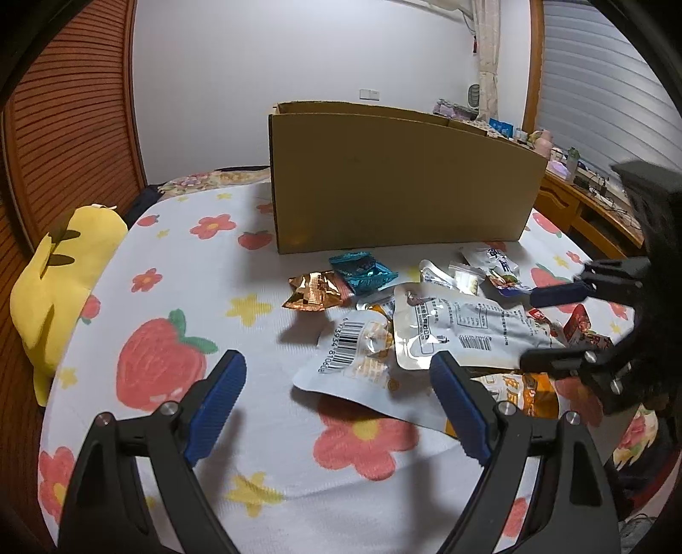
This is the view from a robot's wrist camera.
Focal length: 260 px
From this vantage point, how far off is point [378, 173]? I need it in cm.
19.3 centimeters.

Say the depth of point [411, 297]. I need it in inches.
6.1 inches.

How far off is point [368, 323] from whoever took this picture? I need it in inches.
6.3 inches.

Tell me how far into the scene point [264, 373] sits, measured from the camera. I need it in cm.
14.1 centimeters.

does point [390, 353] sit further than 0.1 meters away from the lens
Yes.

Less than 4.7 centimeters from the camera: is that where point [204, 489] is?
No.

